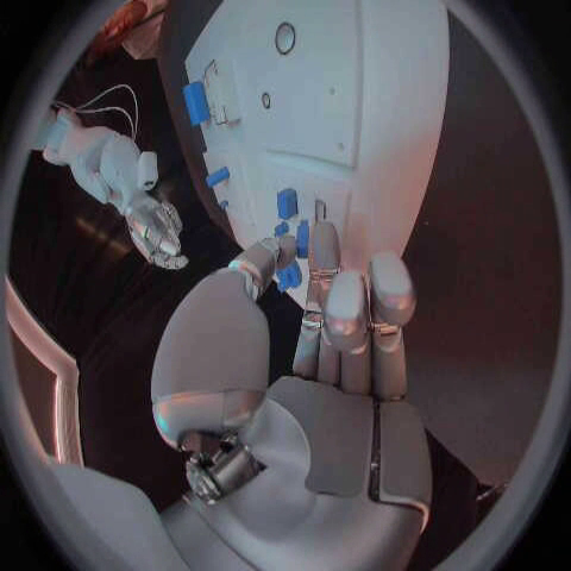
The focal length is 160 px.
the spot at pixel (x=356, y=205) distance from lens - 118mm.
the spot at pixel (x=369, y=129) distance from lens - 77mm.
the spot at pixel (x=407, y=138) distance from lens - 63mm.
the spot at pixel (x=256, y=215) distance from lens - 258mm.
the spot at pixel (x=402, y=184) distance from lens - 82mm.
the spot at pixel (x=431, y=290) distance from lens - 103mm.
